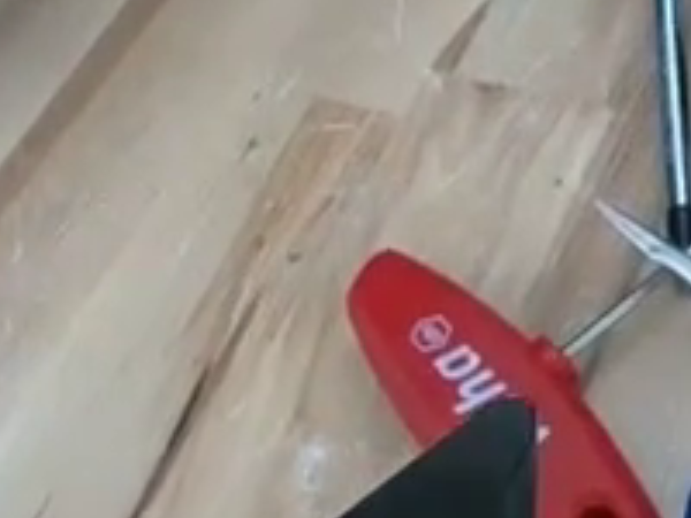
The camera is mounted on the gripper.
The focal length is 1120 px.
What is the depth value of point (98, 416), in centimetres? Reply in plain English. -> It's about 22.6 cm away.
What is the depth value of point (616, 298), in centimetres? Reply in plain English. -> It's about 20.0 cm away.
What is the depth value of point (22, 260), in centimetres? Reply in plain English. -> It's about 25.4 cm away.
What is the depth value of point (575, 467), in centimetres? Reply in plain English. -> It's about 17.2 cm away.
